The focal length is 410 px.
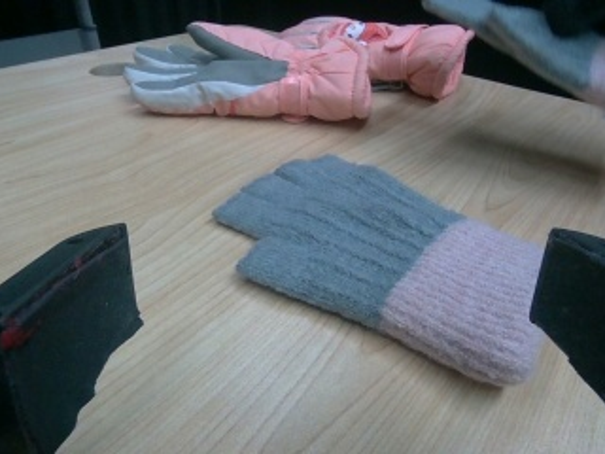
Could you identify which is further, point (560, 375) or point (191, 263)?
point (191, 263)

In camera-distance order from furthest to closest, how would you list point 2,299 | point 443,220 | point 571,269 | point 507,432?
1. point 443,220
2. point 507,432
3. point 571,269
4. point 2,299

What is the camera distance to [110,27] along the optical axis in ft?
4.040

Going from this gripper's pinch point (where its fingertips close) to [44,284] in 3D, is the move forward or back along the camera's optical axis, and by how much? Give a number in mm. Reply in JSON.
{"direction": "back", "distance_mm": 50}

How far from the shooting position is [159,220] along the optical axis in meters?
0.217

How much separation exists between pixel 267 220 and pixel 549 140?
0.243m

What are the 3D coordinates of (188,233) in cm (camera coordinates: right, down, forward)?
(-5.8, 0.3, 20.8)

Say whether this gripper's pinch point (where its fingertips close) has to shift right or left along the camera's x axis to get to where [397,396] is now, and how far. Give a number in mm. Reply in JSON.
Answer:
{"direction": "right", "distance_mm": 25}

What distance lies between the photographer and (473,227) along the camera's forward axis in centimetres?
19.4

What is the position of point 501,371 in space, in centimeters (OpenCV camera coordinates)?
(6.5, 4.7, 13.5)

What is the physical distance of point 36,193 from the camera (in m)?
0.232

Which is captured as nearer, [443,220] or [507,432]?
[507,432]

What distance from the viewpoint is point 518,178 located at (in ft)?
0.877

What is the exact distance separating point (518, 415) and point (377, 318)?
5.5 centimetres

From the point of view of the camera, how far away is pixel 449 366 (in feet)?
0.481

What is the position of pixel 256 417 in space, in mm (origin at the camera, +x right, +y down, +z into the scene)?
(-15, 62, 132)

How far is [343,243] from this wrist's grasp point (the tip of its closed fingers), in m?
0.076

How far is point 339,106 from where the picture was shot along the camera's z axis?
0.986 ft

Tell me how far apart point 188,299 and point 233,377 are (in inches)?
1.70

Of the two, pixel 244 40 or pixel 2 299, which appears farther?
pixel 244 40

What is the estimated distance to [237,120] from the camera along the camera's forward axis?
325 mm

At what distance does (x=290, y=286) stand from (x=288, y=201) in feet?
0.203

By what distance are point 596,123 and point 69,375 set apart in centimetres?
42.0

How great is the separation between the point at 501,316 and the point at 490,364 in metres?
0.018

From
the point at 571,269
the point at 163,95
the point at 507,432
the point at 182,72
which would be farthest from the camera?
the point at 182,72

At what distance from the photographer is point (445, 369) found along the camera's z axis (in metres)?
0.150

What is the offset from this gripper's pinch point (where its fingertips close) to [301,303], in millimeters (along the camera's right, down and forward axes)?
(-8, 25, 59)
